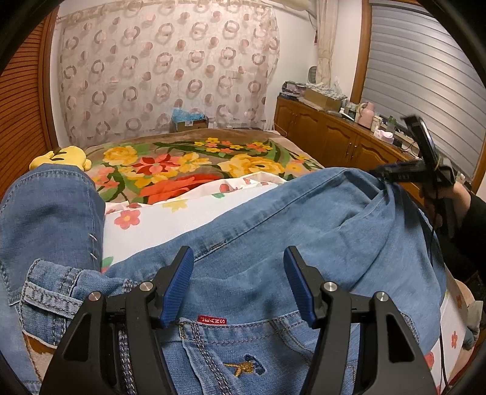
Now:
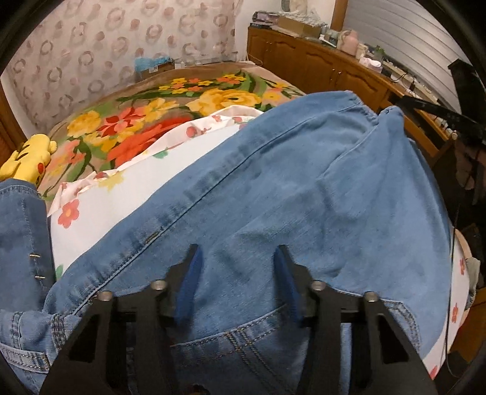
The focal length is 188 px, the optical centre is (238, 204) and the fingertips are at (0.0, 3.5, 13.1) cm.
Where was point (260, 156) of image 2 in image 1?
[295, 206]
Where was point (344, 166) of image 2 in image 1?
[359, 221]
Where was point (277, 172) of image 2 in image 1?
[306, 220]
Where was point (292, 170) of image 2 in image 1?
[316, 220]
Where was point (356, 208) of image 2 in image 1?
[367, 249]
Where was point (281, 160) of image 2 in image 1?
[309, 212]
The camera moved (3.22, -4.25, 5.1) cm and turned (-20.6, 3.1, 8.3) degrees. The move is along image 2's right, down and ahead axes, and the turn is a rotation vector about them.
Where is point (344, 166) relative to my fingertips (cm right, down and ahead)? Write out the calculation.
In image 1: (359, 221)
Lens distortion: too large to triangulate
Depth ≈ 16.1 cm
Right of the camera ≈ 10.5 cm
Down from the camera ≈ -3.8 cm
From the fingertips = (right, down, depth) − fingertips = (10.5, -3.8, 16.1) − (0.0, 3.5, 13.1) = (10.5, -7.3, 3.0) cm
Between the fingers? no
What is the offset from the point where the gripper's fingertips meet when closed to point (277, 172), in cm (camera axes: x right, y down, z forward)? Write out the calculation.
In image 1: (306, 220)
Lens distortion: small
Without the rotation = (306, 220) rotated by (20.6, -3.1, -8.3) degrees = (294, 142)
Disparity in y = 142 − 172 = -30 px
Pixels from centre = 142 − 204 = -62 px
Depth = (focal length × move down − pixels from centre × move ahead) / disparity = (188 × (-4.25) − (-62) × 5.1) / (-30) = (-799 − (-316.2)) / (-30) = -482.8 / (-30) = 16.1 cm
Right of the camera ≈ 3.5 cm
Down from the camera ≈ -2.8 cm
From the fingertips = (right, down, depth) − fingertips = (3.5, -2.8, 16.1) − (0.0, 3.5, 13.1) = (3.5, -6.3, 3.0) cm
Between the fingers? no
